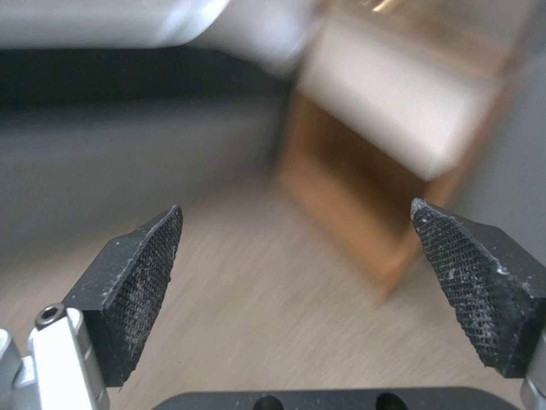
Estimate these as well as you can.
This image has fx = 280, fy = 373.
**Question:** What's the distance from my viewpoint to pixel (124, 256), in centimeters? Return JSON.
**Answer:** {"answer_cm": 8.6}

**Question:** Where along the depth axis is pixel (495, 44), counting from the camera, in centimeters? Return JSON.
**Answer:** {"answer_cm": 34.0}

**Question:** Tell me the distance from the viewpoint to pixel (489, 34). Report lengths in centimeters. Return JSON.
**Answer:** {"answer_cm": 33.9}

